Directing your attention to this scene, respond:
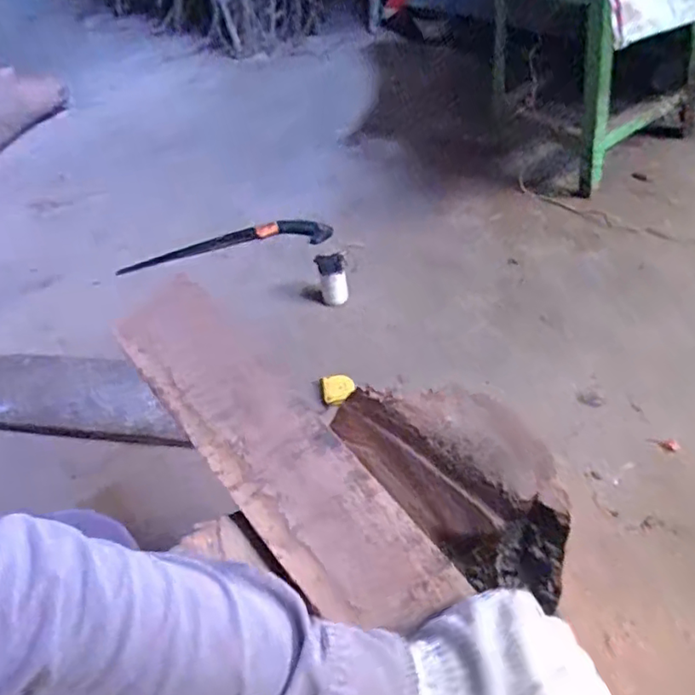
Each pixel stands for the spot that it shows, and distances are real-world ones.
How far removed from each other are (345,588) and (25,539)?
0.267 m

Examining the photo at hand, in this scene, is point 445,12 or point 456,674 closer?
point 456,674

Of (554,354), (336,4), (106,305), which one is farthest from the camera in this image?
(336,4)

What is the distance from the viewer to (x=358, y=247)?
4.497 ft

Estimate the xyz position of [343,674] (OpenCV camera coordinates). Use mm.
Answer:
(-2, 195, 349)

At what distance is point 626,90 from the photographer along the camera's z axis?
1.352m

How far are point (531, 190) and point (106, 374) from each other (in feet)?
3.445

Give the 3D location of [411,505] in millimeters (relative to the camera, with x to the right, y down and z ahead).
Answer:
(58, 143, 527)

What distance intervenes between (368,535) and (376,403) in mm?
122

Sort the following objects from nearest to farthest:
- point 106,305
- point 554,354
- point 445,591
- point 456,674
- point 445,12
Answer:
point 456,674 → point 445,591 → point 554,354 → point 106,305 → point 445,12

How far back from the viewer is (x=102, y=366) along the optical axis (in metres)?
1.126

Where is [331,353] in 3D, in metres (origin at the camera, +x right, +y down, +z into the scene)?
(-0.038, 0.013, 1.392)

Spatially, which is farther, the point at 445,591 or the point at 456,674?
the point at 445,591

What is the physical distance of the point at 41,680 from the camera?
270 mm

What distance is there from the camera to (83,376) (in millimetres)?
1134

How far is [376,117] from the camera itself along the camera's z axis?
178.8 centimetres

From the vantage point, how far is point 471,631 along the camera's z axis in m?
0.391

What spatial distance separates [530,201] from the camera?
142.2cm

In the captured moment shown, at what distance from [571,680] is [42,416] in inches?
40.50

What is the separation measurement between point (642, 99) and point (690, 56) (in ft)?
0.401

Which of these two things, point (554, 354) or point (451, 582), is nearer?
point (451, 582)

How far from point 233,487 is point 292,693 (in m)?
0.246

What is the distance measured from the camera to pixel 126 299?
4.655ft
